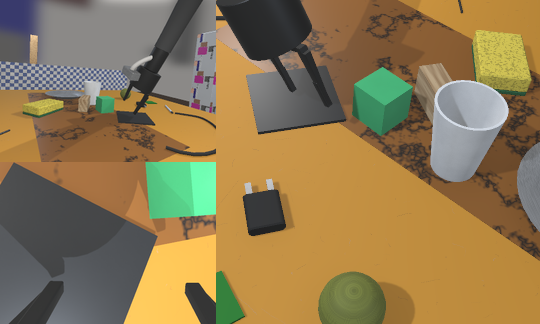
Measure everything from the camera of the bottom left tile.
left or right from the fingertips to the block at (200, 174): Right
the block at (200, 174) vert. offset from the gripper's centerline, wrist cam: Up 6.2 cm
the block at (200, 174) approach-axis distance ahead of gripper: 0.8 cm
